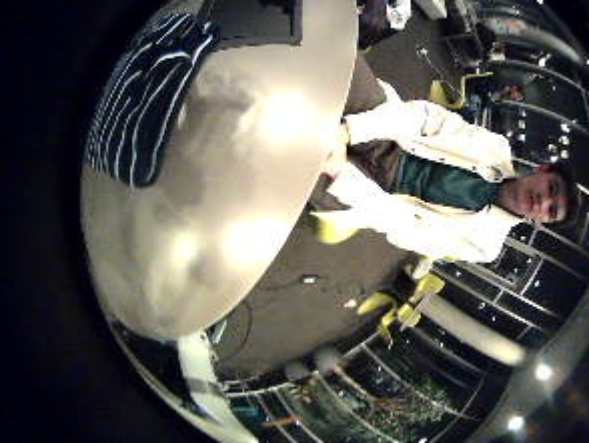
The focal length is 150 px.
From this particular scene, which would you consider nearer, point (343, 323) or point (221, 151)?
point (221, 151)

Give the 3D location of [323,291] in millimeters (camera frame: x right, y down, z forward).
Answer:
(272, 766, 1574)

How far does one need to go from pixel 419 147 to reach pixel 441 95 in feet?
5.99

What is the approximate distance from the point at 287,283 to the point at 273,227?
1.26m

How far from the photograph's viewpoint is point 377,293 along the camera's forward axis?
2090mm

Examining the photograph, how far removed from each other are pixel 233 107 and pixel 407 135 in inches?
17.82

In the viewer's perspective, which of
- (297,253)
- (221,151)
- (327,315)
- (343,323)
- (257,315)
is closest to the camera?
(221,151)

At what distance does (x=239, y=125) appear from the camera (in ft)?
0.46

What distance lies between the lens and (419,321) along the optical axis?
283.7 cm

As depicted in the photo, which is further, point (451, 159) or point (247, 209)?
point (451, 159)

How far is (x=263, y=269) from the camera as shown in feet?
0.74

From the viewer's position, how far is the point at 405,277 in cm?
226.2

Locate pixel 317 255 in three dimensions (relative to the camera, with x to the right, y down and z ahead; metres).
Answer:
(0.189, 0.298, 1.312)

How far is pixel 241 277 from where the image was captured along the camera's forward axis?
0.720 feet

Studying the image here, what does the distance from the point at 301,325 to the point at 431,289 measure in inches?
91.27

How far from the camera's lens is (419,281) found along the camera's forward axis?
6.372 feet

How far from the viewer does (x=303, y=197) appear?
0.656 ft

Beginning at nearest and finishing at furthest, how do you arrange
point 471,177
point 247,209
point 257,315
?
point 247,209, point 471,177, point 257,315

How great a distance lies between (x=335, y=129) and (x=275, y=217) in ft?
0.46

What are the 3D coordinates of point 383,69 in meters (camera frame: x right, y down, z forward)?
(0.602, -1.250, 0.685)

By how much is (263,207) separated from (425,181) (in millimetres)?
468

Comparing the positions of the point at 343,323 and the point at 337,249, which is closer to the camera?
the point at 337,249

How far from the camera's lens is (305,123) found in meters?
0.16
